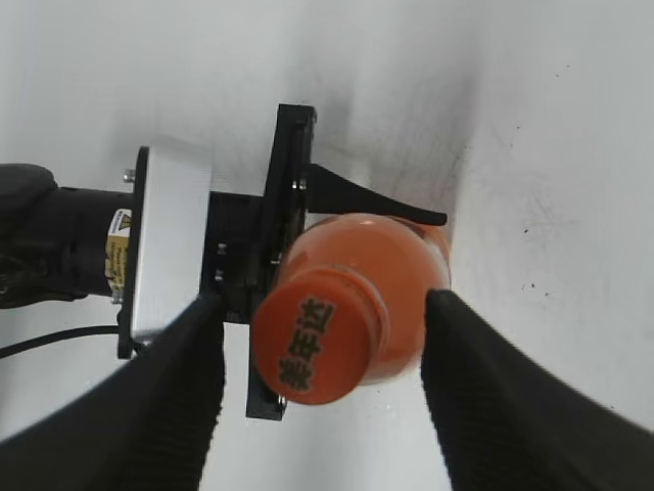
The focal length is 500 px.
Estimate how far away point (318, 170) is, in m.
0.242
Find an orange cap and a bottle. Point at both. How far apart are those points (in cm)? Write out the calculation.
Orange cap: at (319, 324), depth: about 11.5 cm
Bottle: at (339, 322), depth: about 11.5 cm
Difference in the image plane: about 0.5 cm
Depth difference = 11.5 - 11.5 = 0.0 cm
Straight-line distance = sqrt(difference in the image plane^2 + depth difference^2) = sqrt(0.5^2 + 0.0^2) = 0.5 cm
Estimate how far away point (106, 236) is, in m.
0.244
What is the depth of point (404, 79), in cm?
34.5
